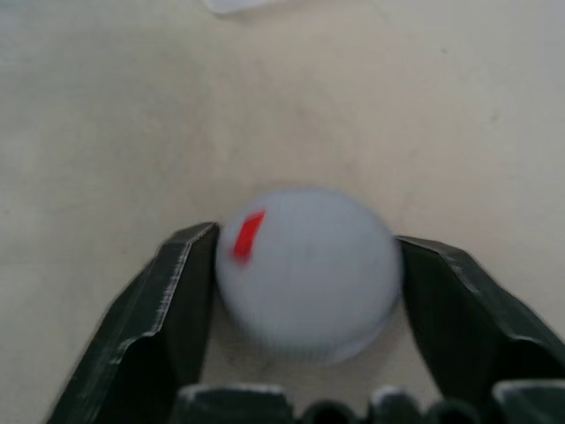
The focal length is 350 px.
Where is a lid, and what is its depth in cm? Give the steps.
Pixel: (307, 272)
Edges: (216, 276), (402, 276)
Size in pixels = 402 - 216 = 186 px
Physical size ≈ 4.6 cm
Depth = focal length × physical size / size in pixels = 350 × 4.6 / 186 = 8.7 cm
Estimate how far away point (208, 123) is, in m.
0.131
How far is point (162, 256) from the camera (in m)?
0.073
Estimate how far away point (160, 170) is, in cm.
12.1
